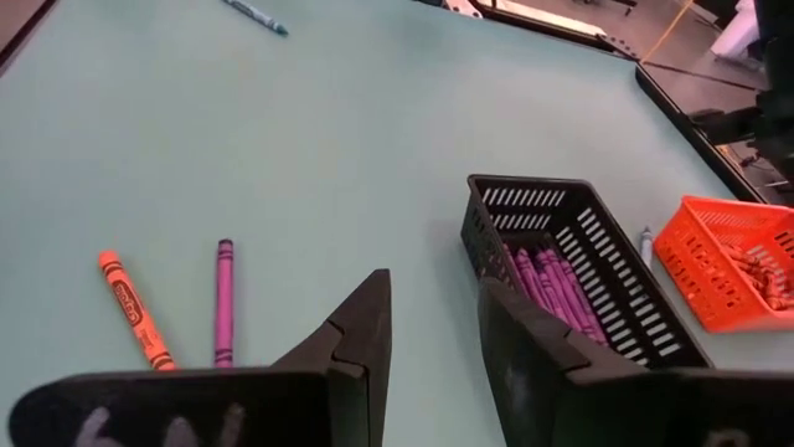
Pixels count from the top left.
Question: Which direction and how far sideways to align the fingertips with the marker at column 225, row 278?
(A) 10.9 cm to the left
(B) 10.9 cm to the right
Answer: A

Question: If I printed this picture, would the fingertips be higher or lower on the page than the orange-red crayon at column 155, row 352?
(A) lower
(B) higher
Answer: B

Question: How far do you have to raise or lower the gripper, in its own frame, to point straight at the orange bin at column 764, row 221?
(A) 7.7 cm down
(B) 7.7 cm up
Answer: A

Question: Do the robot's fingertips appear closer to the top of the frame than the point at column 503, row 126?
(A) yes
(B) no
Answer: B

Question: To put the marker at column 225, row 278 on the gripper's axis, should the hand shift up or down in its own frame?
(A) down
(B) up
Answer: A

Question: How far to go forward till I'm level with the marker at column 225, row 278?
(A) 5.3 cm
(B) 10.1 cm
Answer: B

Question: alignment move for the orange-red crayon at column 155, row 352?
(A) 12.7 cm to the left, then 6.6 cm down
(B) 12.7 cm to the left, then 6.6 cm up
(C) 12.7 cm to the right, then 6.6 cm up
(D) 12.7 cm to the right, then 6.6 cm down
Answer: A

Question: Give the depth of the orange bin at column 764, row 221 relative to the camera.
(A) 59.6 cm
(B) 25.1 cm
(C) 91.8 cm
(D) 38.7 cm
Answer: D

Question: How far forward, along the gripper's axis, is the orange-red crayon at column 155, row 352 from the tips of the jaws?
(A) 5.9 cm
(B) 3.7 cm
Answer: A

